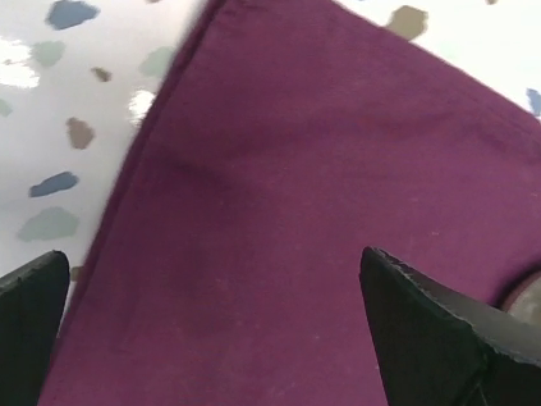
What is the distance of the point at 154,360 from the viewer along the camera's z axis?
19.7 centimetres

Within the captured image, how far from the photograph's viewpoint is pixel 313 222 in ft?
0.680

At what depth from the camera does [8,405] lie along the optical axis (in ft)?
0.351

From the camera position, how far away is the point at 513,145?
0.234 meters

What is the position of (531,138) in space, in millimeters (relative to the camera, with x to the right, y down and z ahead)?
(121, -30, 236)

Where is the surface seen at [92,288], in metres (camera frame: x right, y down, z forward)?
(-0.066, 0.031, 0.182)

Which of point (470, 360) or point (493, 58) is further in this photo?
point (493, 58)

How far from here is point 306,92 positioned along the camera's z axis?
0.632ft

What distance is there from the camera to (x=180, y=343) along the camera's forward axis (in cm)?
20.0

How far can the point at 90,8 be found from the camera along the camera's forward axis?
0.159m

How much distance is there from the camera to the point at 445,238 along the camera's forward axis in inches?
9.15

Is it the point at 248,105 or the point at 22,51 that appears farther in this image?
the point at 248,105

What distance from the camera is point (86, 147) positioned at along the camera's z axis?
170 mm

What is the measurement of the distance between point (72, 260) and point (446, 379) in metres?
0.133

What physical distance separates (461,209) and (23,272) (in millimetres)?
185

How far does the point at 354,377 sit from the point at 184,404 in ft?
0.257

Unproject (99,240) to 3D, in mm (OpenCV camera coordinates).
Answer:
(-62, 13, 179)

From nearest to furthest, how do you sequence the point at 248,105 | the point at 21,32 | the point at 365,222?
the point at 21,32 < the point at 248,105 < the point at 365,222

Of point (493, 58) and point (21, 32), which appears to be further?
point (493, 58)

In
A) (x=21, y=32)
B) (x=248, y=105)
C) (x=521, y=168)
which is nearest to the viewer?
(x=21, y=32)

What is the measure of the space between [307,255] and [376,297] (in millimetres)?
75

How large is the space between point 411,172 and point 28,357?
163mm
